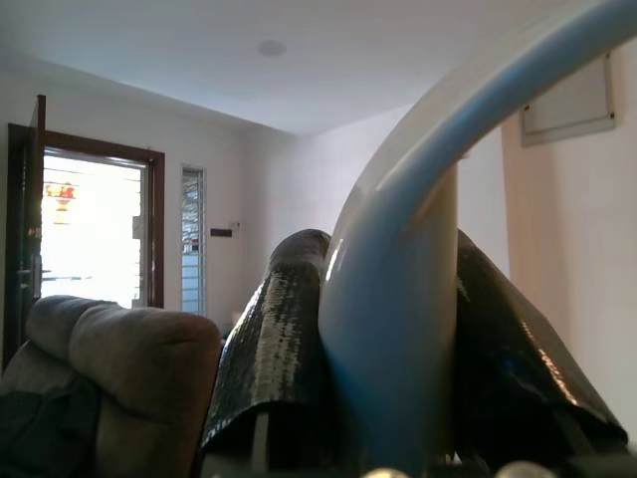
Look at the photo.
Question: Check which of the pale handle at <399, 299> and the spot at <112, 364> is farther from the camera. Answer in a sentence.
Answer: In this photo, of the pale handle at <399, 299> and the spot at <112, 364>, the more distant one is the spot at <112, 364>.

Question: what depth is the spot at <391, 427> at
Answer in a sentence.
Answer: The distance between the lens and the spot at <391, 427> is 5.8 centimetres.

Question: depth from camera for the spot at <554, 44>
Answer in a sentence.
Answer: Measured from the camera, the spot at <554, 44> is 6.3 centimetres away.

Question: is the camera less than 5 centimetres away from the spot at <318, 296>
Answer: No.

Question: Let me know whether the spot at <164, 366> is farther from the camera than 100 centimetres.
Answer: No.

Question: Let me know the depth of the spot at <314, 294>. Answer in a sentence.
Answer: The estimated depth of the spot at <314, 294> from the camera is 6.5 centimetres.

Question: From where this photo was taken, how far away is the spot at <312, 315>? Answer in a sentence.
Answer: Relative to the camera, the spot at <312, 315> sits at a depth of 6.2 centimetres.

